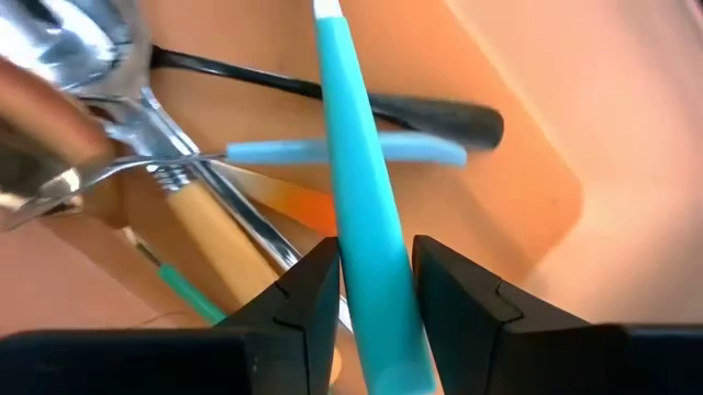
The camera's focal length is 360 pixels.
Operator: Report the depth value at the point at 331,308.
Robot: That's 83 millimetres.
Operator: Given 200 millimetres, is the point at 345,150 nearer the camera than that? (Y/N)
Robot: Y.
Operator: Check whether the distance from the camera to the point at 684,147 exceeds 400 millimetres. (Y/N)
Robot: N.
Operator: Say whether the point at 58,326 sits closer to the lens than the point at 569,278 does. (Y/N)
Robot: Y.
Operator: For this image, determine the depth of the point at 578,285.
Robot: Somewhere near 174 millimetres.
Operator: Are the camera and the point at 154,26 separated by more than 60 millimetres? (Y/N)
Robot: Y.
